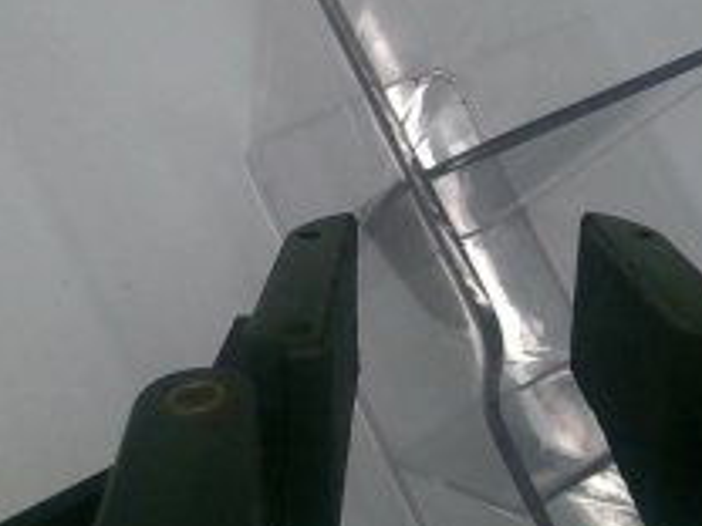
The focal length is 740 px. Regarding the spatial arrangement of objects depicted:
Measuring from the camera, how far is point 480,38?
0.195 meters

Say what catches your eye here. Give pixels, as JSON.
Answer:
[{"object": "thin wall", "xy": [467, 311]}, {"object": "organizer", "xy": [615, 75]}]

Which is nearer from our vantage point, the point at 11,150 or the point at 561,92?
the point at 11,150

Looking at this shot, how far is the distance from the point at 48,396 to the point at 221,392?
0.353ft

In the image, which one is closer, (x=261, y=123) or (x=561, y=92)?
(x=261, y=123)

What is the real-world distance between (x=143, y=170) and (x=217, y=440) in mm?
122

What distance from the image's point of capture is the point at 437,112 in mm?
189

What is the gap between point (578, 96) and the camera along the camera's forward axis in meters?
0.197

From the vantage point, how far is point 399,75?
7.45 inches

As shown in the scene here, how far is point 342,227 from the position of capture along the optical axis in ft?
0.308

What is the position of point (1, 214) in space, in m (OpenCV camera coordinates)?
(-0.077, -0.011, 0.166)

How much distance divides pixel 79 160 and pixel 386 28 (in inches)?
3.30

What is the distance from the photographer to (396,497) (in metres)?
0.170

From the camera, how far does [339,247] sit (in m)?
0.088

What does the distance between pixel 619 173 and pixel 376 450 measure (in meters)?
0.098

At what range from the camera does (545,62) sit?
0.648 ft

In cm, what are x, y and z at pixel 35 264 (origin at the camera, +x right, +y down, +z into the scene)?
(-6.9, 0.0, 16.5)

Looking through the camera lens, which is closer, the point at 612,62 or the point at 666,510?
the point at 666,510
